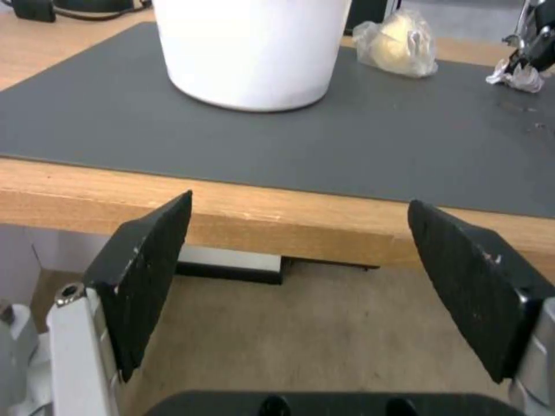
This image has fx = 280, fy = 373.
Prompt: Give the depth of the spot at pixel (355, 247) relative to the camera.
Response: 19.4 centimeters

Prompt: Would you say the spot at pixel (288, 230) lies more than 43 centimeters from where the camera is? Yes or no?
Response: no

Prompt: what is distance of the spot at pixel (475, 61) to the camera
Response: 54.9 centimeters

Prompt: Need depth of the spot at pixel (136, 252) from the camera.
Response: 8.6 centimeters

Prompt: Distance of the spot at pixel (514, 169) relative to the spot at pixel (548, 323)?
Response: 24.1 centimeters

